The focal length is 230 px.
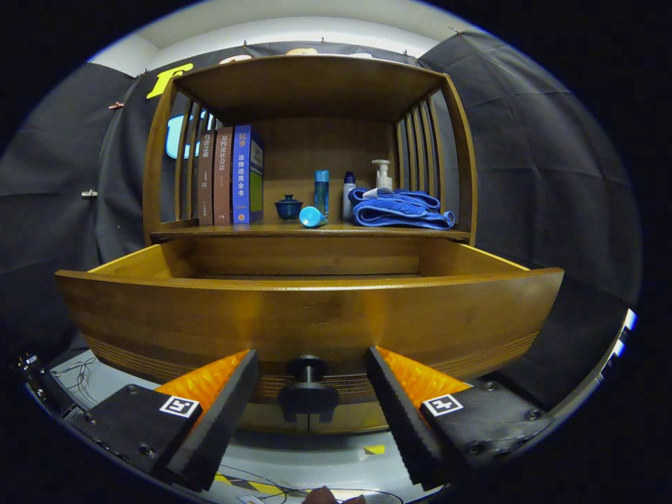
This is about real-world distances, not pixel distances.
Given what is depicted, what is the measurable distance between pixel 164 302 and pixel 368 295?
137 millimetres

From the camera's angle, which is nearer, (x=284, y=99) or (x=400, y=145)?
(x=284, y=99)

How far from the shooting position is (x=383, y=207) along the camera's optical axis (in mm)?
375

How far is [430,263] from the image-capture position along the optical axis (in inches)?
16.76

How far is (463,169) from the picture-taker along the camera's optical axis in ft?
1.10

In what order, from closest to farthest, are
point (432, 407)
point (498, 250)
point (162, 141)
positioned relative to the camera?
point (432, 407)
point (162, 141)
point (498, 250)

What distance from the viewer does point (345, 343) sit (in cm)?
14.2

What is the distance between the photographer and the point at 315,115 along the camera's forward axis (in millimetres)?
575

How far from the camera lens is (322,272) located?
17.75 inches

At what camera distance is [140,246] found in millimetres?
845

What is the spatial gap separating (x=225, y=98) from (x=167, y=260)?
1.516ft

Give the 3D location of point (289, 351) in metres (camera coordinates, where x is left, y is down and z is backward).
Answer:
(0.030, 0.077, -0.139)

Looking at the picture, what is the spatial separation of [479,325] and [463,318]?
25 millimetres

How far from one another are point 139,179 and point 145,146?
0.21 meters

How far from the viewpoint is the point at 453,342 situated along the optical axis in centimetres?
15.6

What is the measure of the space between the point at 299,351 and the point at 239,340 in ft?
0.14

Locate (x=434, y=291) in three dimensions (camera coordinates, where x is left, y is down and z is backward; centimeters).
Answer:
(-6.6, 2.9, -14.1)

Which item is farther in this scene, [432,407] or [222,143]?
[222,143]

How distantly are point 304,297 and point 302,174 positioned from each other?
572mm

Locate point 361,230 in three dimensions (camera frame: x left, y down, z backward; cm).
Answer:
(-3.6, -3.4, -31.8)

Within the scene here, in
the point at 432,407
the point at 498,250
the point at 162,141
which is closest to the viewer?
the point at 432,407

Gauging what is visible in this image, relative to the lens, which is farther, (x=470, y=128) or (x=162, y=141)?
(x=470, y=128)

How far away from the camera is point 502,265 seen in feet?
0.74
